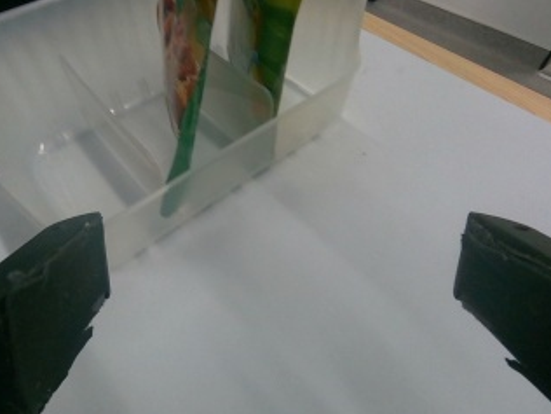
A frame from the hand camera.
how far away is the pouch @ (185,86) from the camera in this shot
Measure in cm. A rough figure will do. Leave out the unit.
Answer:
19
Quick one: depth of the bin @ (39,93) (cm)? A rough figure will do. Leave out the unit.
Answer:
25
i need the depth for pixel (124,27)
Measure in cm. A rough figure will do. Leave out the unit.
Answer:
26
Estimate how far from the lens pixel (53,327) is. Measure in cm. A rough figure will do. Leave out the unit.
Answer:
7
How far off is pixel (271,306) from whoever took this picture (cm)? A rough figure will do. Leave out the unit.
Answer:
21
Say the depth of pixel (222,142). Measure in cm. A rough figure will do. Leave out the unit.
Answer:
28
